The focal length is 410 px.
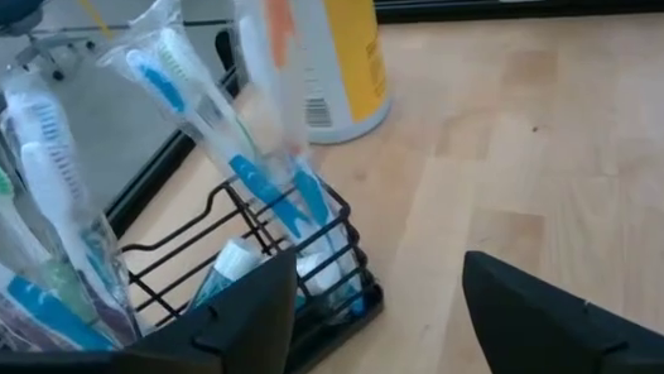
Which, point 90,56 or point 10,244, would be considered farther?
point 90,56

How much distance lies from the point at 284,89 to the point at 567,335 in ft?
0.49

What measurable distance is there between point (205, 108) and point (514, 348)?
0.17 m

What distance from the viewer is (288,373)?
0.782 ft

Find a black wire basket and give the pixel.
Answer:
(355, 257)

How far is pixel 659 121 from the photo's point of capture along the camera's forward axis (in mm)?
312

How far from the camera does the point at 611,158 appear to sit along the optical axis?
0.30 m

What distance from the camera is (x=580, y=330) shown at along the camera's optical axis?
0.06 m

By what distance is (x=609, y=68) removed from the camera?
14.44 inches

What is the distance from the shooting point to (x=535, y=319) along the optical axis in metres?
0.07

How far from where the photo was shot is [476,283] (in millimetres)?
97

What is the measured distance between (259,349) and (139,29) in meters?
0.19

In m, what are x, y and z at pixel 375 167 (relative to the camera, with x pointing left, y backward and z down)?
(-0.038, -0.355, -0.017)

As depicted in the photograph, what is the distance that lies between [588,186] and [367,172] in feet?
0.55

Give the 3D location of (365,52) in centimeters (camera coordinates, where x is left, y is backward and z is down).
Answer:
(-2.7, -33.5, -11.0)

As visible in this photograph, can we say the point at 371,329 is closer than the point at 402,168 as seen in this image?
Yes

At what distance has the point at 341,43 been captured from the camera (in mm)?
316

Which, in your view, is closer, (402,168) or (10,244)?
(10,244)
